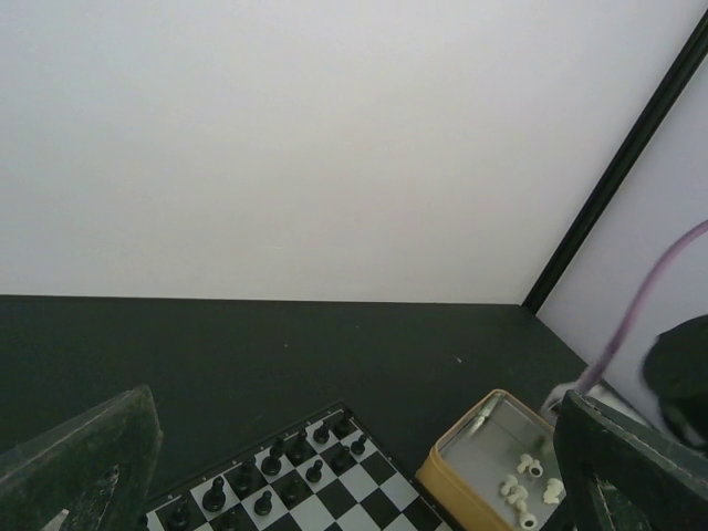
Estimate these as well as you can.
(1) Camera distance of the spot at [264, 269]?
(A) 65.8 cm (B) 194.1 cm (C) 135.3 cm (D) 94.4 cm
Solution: A
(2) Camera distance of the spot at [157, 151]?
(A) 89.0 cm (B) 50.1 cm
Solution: B
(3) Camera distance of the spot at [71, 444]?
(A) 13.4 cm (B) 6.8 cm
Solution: B
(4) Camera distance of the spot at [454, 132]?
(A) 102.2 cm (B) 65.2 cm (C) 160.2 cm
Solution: B
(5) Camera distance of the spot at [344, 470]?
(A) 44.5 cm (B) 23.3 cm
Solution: A
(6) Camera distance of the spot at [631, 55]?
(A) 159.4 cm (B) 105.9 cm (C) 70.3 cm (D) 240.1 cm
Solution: C
